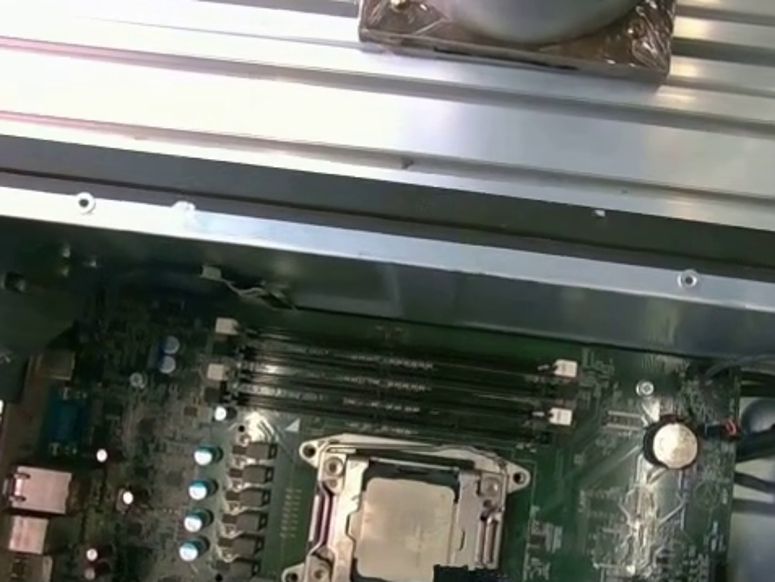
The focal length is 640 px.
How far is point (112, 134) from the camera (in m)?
0.333
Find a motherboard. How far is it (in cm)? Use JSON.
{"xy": [273, 469], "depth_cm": 29.0}
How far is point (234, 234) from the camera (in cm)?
14.7
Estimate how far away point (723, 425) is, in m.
0.283
